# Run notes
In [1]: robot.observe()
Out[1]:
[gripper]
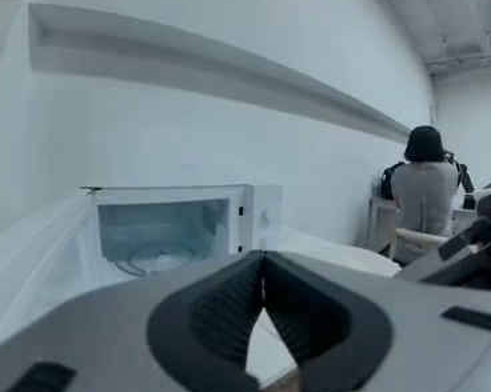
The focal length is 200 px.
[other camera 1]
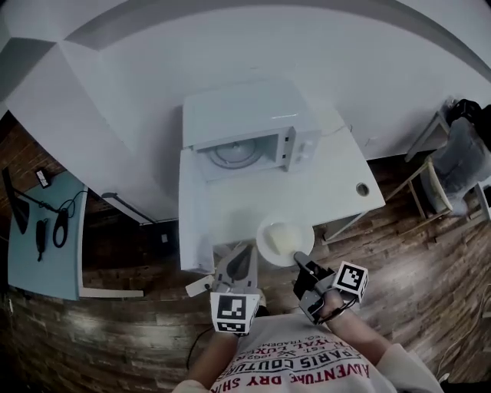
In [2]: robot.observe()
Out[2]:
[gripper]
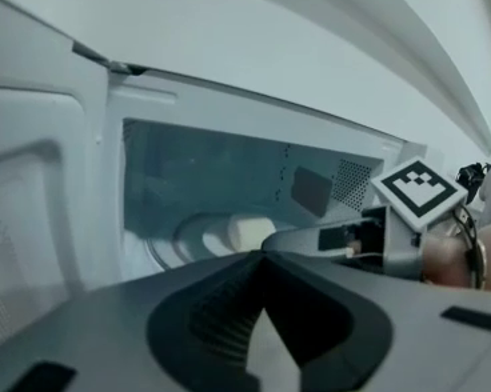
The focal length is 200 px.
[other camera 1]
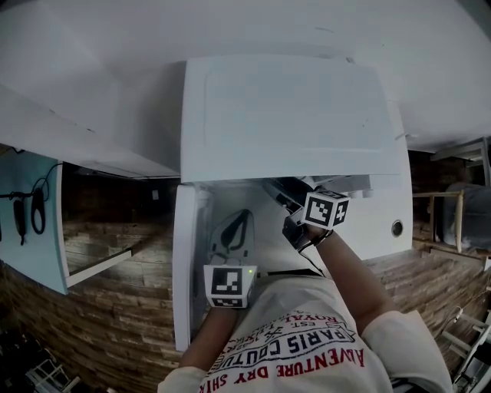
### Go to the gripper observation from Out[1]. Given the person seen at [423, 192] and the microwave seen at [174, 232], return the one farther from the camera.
Of the person seen at [423, 192] and the microwave seen at [174, 232], the one sitting further away is the person.

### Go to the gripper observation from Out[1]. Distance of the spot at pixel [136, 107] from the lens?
The depth at the spot at pixel [136, 107] is 23.9in.

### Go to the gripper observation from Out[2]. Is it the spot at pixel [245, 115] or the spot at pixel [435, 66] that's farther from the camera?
Comparing the spot at pixel [245, 115] with the spot at pixel [435, 66], the object at greater depth is the spot at pixel [435, 66].

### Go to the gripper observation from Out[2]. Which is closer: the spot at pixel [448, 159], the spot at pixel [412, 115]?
Of the spot at pixel [412, 115] and the spot at pixel [448, 159], the one nearer the lens is the spot at pixel [412, 115].

